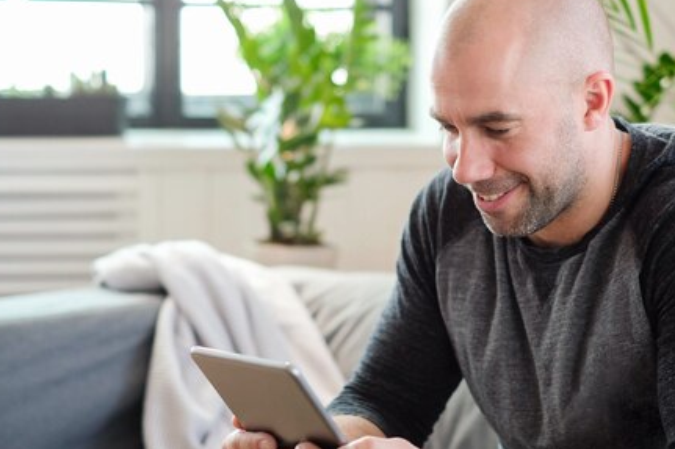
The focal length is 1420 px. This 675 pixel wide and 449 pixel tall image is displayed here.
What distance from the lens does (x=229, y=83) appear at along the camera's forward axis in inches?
152

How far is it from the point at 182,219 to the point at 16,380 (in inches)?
51.4

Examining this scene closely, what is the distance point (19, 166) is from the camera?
11.1 ft

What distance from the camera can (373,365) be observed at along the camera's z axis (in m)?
1.82

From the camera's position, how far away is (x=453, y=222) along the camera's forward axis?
1.81 meters

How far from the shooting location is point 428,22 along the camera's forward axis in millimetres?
3769

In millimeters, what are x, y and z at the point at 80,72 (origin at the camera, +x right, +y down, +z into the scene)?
(-651, -385, 3623)

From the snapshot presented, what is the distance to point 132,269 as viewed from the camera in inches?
96.8

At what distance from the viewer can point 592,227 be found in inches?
63.6

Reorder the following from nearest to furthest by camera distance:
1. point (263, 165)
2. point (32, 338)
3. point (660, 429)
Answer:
point (660, 429) < point (32, 338) < point (263, 165)

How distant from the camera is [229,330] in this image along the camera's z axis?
8.00 feet

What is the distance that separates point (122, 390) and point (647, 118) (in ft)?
3.67

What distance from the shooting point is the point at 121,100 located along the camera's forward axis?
11.6 ft

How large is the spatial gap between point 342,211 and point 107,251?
601mm

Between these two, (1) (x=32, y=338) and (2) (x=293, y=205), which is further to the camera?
(2) (x=293, y=205)

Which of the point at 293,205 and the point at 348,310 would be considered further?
the point at 293,205

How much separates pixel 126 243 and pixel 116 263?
3.26 feet

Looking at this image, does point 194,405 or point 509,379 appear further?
point 194,405

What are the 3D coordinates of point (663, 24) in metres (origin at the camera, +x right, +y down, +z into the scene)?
(0.86, -0.53, 3.72)

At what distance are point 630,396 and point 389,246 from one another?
2139mm

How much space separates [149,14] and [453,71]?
7.71 feet

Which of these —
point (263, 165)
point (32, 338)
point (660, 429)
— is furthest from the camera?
point (263, 165)

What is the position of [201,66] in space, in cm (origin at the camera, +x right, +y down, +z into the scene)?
(-37, -42, 383)
